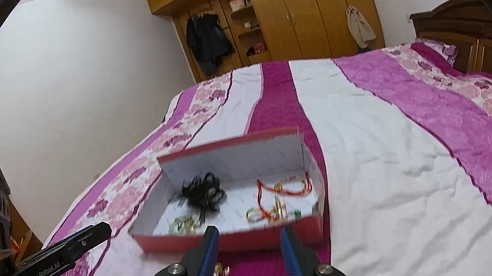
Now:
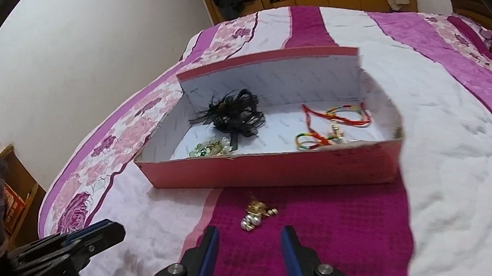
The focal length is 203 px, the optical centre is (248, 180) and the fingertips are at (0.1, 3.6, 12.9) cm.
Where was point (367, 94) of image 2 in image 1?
[309, 166]
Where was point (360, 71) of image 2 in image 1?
[302, 147]
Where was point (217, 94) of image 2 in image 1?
[187, 176]
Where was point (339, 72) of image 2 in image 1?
[285, 150]
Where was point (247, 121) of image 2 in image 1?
[212, 199]
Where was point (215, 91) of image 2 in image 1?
[187, 173]
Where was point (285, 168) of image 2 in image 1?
[236, 241]
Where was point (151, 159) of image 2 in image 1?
[140, 230]
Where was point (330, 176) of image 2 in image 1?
[266, 245]
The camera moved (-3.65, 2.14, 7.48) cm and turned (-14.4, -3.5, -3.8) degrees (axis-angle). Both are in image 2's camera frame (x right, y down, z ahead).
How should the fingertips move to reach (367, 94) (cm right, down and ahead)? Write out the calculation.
In image 1: (309, 166)
Lens distortion: too large to triangulate
Depth ≈ 21.2 cm
Right of the camera ≈ 15.5 cm
Down from the camera ≈ -11.1 cm
Offset = (right, down, depth) - fingertips = (15.5, -11.1, 21.2) - (0.1, 3.6, 12.9) = (15.4, -14.7, 8.3) cm
Would closing now pinch that exact spot? no
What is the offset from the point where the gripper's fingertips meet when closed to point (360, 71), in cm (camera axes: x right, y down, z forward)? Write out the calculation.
In image 1: (302, 147)
Lens distortion: too large to triangulate
Depth ≈ 21.0 cm
Right of the camera ≈ 14.9 cm
Down from the camera ≈ -14.5 cm
Offset = (right, down, depth) - fingertips = (14.9, -14.5, 21.0) - (0.1, 3.6, 12.9) = (14.8, -18.1, 8.1) cm
Would closing now pinch that exact spot? no
